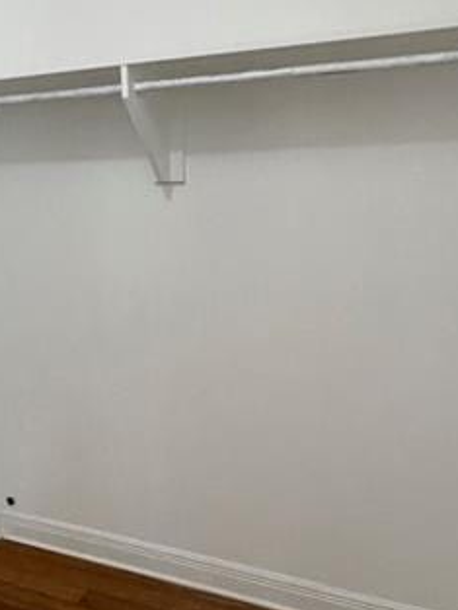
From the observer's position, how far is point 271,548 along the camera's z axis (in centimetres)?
226

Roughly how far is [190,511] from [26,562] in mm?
781

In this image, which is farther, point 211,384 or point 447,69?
point 211,384

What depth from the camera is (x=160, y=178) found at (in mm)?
2093

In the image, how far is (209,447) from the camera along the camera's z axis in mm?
2280

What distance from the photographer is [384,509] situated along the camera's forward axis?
6.90ft

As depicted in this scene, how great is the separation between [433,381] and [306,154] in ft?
2.52

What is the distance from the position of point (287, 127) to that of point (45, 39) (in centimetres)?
83

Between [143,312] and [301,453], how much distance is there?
73 cm

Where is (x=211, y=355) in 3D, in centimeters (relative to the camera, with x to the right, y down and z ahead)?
(-7, 19, 221)

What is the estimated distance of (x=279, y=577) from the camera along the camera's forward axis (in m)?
2.26

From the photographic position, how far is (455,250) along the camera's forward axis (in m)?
1.91

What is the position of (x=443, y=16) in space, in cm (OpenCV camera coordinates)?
(46, -62, 163)

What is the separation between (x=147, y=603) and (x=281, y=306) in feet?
4.00

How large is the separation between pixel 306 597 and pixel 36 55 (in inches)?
81.4

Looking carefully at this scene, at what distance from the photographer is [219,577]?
91.9 inches

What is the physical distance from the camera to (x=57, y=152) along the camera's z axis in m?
2.27

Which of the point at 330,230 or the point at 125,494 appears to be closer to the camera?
the point at 330,230

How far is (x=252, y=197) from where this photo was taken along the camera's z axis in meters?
2.08

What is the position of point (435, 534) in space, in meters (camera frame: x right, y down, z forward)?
(0.65, 0.75, 2.06)
